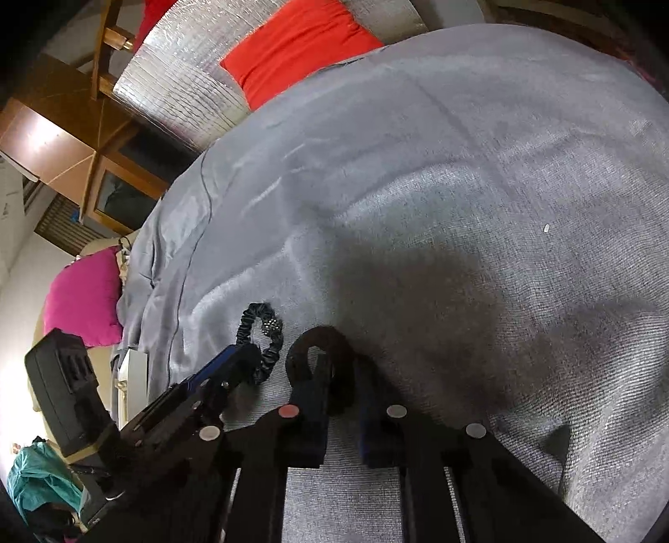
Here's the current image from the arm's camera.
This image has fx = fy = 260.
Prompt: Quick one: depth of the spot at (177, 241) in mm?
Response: From the lens, the spot at (177, 241) is about 535 millimetres away.

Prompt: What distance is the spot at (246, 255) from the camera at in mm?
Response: The range from the camera to the spot at (246, 255) is 246 millimetres.

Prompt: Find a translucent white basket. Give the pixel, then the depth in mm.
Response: This image doesn't seem to have a translucent white basket in it.

